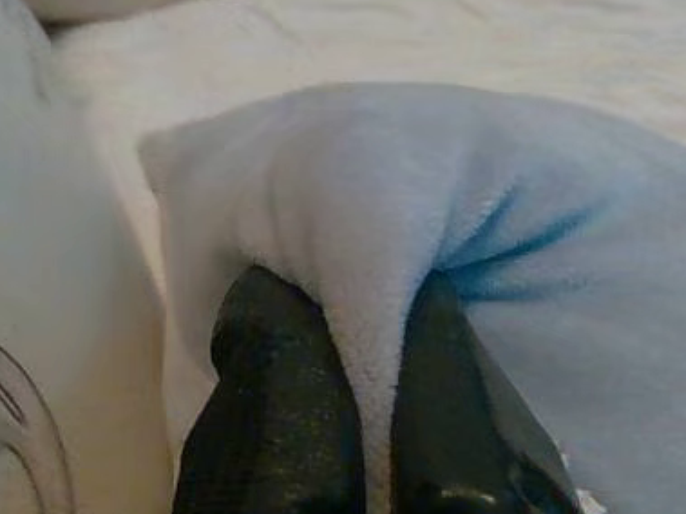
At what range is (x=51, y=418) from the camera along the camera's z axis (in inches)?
5.14

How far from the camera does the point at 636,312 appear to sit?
4.14 inches

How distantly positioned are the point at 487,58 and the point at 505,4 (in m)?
0.132

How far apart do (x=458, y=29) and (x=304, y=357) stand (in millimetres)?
701

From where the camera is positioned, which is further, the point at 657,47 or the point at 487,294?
the point at 657,47

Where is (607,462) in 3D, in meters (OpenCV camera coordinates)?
(0.032, 0.025, 0.092)

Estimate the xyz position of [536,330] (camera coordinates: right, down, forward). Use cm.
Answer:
(2.6, 1.0, 10.4)

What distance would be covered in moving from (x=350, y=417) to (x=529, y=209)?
47 mm

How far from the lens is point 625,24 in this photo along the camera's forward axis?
67.3cm

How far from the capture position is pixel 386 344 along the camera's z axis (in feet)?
0.226

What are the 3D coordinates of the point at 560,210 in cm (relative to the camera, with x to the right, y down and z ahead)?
(3.0, -0.6, 10.4)

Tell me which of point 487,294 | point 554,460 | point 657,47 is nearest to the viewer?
point 554,460

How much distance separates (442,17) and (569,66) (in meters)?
0.177

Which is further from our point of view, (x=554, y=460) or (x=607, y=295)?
(x=607, y=295)

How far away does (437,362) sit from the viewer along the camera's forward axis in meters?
0.068

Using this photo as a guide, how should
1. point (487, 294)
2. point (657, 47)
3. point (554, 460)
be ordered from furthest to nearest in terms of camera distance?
point (657, 47) → point (487, 294) → point (554, 460)

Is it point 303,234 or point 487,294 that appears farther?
point 487,294

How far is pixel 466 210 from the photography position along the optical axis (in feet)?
0.300

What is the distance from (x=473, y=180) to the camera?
0.094 m

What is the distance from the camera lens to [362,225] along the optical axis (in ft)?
0.258

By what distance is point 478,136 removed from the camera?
10.3cm

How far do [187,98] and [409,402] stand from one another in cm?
66.2
